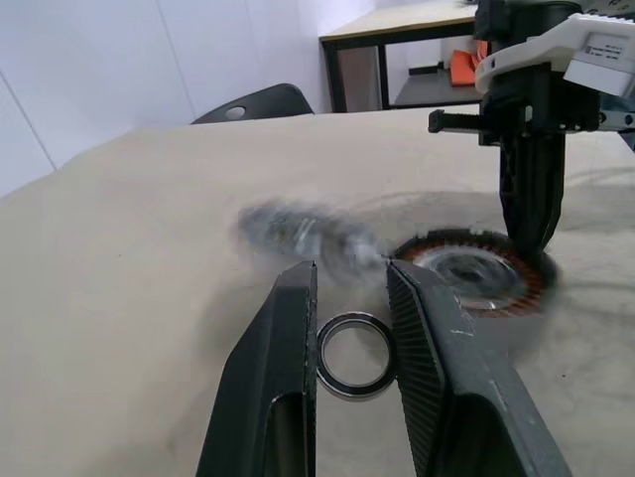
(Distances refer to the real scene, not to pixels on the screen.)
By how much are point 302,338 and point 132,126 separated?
871 millimetres

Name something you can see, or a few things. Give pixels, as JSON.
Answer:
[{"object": "thin black wire ring", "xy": [352, 355]}]

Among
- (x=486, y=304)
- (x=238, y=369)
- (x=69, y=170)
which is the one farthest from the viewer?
(x=69, y=170)

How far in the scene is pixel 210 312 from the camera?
0.264 m

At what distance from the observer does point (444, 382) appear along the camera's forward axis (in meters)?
0.060

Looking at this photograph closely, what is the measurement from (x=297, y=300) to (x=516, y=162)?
19.6cm

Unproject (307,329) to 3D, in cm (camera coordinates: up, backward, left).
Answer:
(-1.6, -7.1, 0.2)

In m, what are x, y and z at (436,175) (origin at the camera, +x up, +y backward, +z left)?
(0.065, -0.376, -0.116)

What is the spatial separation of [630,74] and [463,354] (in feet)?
0.513

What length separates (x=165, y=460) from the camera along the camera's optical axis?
17.9cm

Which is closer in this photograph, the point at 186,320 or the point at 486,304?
the point at 486,304

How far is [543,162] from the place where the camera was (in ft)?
0.703

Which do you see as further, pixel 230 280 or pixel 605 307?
pixel 230 280

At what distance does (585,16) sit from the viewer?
0.162 m

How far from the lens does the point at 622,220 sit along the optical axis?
0.259m

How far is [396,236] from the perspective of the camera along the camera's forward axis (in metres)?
0.292

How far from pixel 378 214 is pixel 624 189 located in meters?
0.190

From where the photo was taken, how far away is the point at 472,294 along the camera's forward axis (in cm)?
22.3
